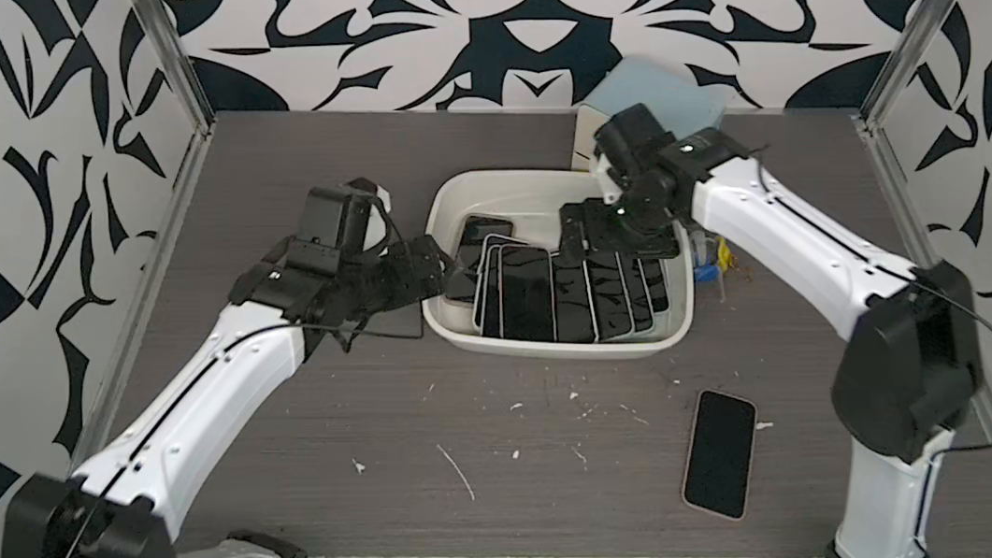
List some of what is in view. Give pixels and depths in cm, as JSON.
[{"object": "phone pale blue case", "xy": [617, 309], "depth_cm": 95.2}, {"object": "phone dark lying in basin", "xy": [462, 268], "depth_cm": 100.9}, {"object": "phone cream case in basin", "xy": [524, 316], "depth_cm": 93.4}]
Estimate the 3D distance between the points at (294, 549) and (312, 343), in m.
0.258
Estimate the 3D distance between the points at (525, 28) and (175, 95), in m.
0.599
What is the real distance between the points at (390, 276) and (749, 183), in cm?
36.5
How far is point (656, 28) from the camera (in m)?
1.142
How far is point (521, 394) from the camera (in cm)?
91.5
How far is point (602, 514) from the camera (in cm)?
82.7
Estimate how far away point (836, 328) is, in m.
0.539
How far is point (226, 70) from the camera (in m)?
1.183
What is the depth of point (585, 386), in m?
0.923
